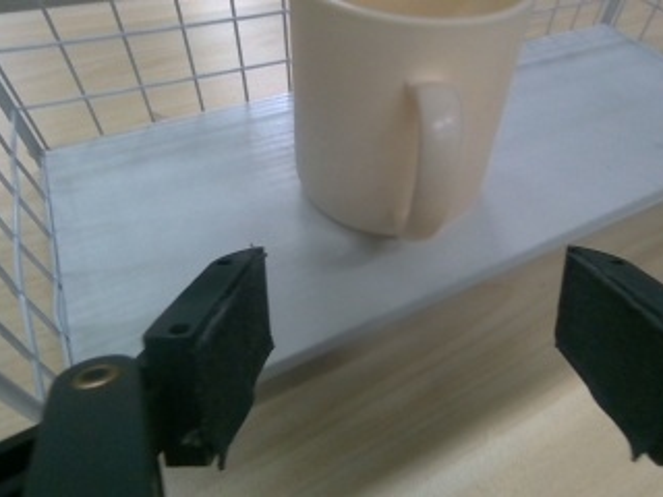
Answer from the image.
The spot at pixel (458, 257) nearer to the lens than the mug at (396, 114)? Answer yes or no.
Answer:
no
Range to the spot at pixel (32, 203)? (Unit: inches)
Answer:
8.8 in
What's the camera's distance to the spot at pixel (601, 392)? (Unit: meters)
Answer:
0.081 m
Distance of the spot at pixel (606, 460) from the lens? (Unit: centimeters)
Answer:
14.7 cm
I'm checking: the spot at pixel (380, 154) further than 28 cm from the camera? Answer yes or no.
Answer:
no
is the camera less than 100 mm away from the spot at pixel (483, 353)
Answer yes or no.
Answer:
no
